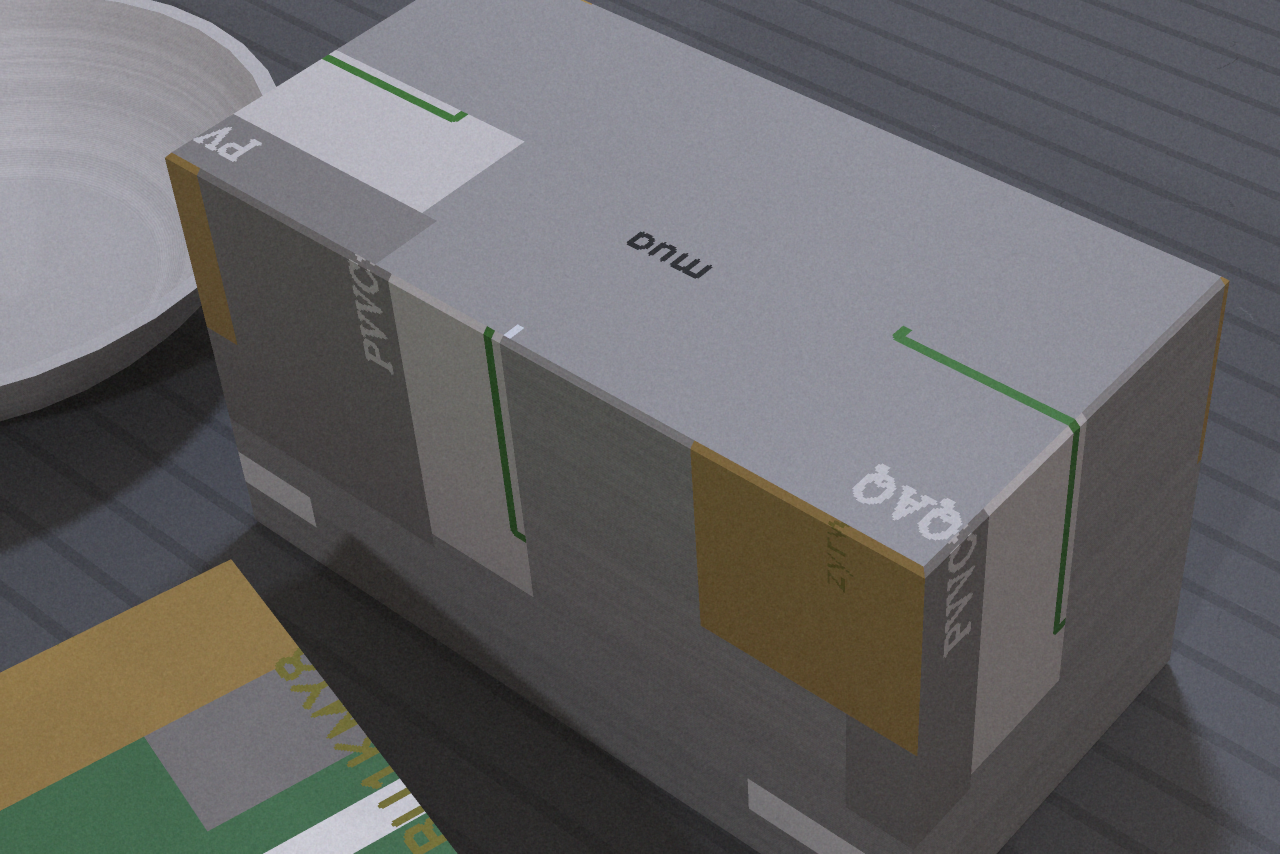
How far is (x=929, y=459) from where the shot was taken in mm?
261

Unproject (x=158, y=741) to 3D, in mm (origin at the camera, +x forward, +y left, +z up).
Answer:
(287, 62, -40)

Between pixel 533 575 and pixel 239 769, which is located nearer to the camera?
pixel 239 769

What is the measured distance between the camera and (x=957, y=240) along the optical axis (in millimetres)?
291

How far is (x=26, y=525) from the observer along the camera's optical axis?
369 millimetres

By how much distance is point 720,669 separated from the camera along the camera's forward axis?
0.953ft

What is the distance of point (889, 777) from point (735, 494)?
4.2cm

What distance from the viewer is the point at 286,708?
0.290 m

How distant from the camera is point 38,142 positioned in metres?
0.435

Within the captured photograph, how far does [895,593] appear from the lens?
0.254 metres

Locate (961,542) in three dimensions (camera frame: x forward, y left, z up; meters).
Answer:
(0.252, -0.036, -0.013)

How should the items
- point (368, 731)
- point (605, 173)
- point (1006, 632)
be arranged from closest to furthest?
1. point (1006, 632)
2. point (605, 173)
3. point (368, 731)

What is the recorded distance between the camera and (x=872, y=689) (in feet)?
0.881

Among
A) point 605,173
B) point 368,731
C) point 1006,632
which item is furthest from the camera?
point 368,731

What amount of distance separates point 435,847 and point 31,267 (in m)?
0.184

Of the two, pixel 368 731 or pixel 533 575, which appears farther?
pixel 368 731

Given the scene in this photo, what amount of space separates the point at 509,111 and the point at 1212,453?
13.1 centimetres

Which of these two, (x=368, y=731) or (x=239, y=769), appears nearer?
(x=239, y=769)

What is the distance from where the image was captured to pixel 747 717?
11.52 inches

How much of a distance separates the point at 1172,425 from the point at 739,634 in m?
0.063

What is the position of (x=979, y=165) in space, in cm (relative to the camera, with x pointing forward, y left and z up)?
(42.5, -6.5, 5.0)

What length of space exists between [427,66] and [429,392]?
5.5 cm
